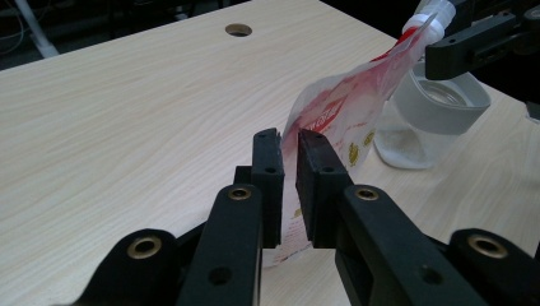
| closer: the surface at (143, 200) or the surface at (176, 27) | The surface at (143, 200) |
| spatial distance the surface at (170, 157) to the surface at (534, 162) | 47.2cm |
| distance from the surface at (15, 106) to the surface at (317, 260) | 38.6cm |
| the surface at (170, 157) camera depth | 30.6cm |
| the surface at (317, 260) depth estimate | 25.3cm |
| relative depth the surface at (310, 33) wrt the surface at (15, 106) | 20.0cm |
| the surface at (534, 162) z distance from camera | 37.1cm |
